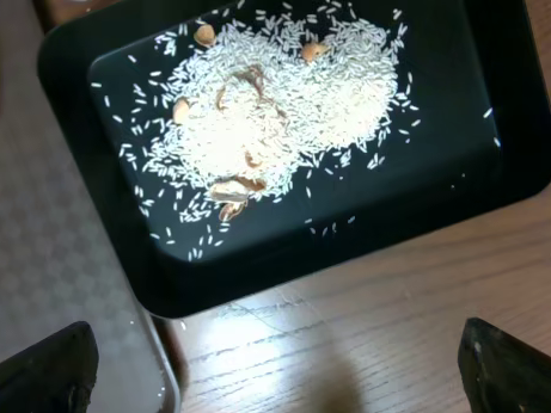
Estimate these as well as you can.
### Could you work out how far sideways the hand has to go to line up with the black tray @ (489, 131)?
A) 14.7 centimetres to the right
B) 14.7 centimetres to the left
A) 14.7 centimetres to the right

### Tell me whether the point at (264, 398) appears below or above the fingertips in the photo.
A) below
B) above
A) below

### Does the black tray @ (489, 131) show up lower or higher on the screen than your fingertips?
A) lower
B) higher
B) higher

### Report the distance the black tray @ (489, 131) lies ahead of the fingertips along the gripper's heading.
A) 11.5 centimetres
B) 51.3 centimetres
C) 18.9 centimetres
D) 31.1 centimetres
C) 18.9 centimetres

